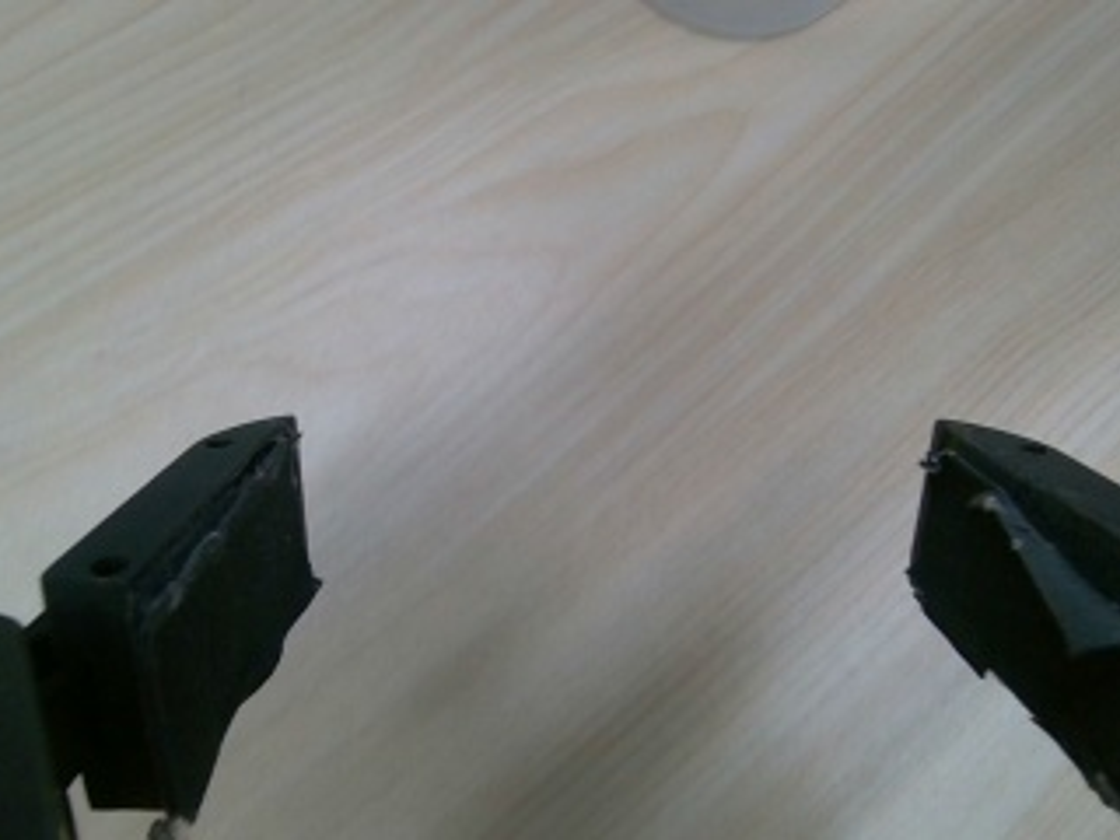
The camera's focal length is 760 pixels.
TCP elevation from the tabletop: 3 cm
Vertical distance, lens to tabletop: 14 cm
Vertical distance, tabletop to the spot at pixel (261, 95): 0 cm
